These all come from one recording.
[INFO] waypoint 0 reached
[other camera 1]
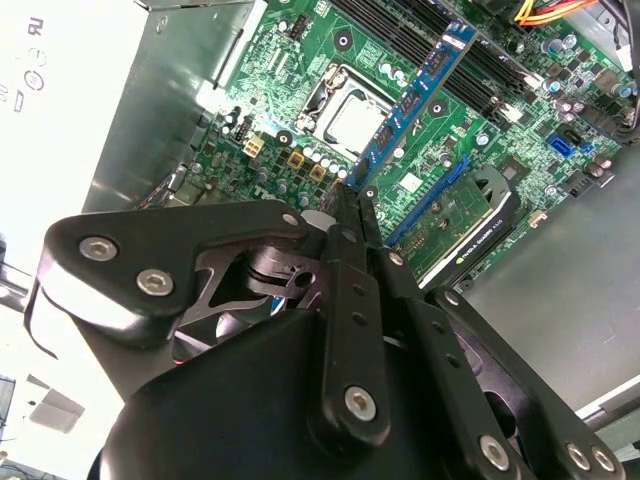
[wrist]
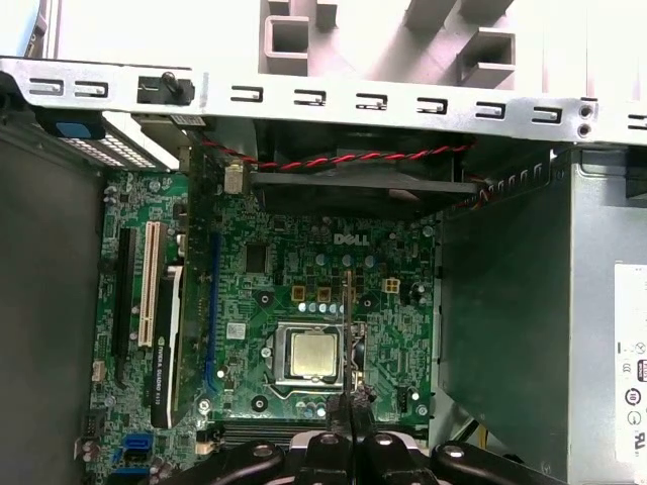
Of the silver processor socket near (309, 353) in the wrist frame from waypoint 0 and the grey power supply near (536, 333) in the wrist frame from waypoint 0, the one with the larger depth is the silver processor socket.
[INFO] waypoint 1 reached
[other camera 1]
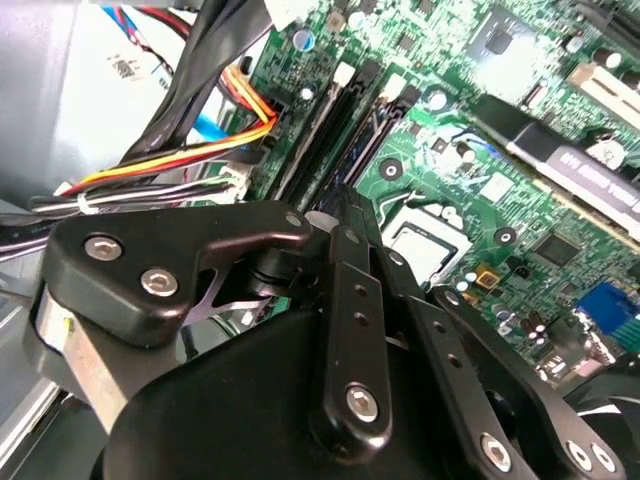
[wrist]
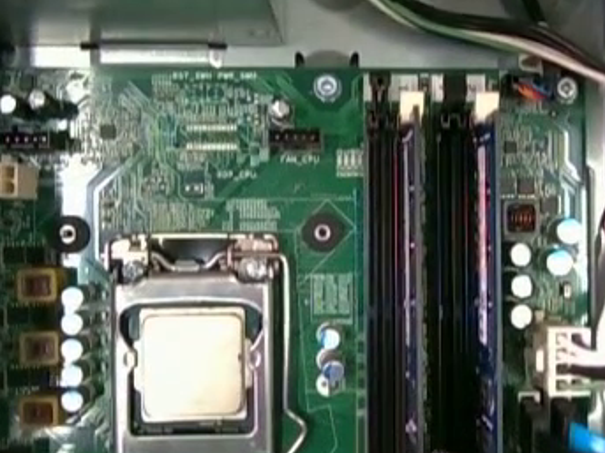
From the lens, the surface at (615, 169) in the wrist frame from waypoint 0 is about sixteen centimetres away.
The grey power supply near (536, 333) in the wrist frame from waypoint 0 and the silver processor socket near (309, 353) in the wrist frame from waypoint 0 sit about fifteen centimetres from each other.
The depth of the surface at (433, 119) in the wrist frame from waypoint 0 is fourteen centimetres.
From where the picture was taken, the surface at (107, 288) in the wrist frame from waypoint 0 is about twenty-nine centimetres away.
